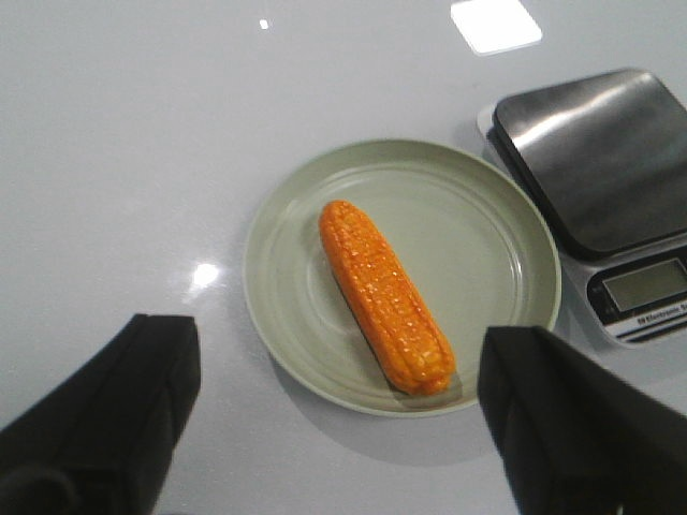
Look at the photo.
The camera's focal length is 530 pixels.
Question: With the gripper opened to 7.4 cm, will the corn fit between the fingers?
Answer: Yes

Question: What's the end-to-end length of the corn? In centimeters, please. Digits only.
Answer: 13.2

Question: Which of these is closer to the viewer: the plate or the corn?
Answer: corn

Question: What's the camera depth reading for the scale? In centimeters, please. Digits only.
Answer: 36.5

